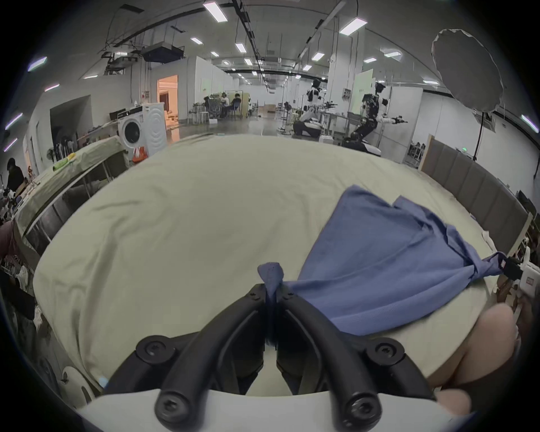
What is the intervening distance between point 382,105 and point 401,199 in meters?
2.558

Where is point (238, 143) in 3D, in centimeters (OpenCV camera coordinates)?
(-16.0, -37.0, 74.2)

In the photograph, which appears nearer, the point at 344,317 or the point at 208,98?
the point at 344,317

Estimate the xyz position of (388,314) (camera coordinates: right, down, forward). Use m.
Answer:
(0.131, 0.109, 0.123)

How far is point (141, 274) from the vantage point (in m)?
0.159

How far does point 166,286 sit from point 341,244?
25.6 centimetres

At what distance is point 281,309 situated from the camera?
8.3cm

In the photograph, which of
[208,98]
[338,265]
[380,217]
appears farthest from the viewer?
[208,98]

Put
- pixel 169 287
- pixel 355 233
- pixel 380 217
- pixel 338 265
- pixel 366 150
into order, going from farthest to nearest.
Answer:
pixel 366 150, pixel 380 217, pixel 355 233, pixel 338 265, pixel 169 287

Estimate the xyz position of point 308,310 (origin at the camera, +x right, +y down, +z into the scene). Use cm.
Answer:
(2.1, 5.2, 7.7)

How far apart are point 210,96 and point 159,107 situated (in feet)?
15.268

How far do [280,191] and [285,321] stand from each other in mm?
306

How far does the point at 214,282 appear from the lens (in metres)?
0.172

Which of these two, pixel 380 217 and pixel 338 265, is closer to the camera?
pixel 338 265

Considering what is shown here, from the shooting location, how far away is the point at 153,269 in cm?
17.0

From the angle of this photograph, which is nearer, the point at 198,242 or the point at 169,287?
the point at 169,287

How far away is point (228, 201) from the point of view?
313 mm

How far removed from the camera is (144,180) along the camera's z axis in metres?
0.378

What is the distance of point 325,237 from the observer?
0.247 meters

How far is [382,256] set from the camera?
0.217 meters

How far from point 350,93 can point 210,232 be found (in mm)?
6871

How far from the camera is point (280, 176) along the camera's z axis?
1.425 ft

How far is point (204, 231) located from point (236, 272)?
0.306ft
